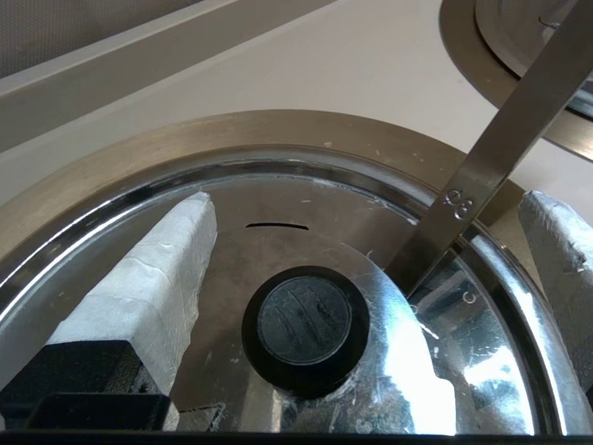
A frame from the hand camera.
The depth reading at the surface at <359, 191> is twenty centimetres.
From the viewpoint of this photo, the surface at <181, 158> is twenty-three centimetres away.
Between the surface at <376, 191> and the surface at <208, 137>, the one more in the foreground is the surface at <376, 191>.
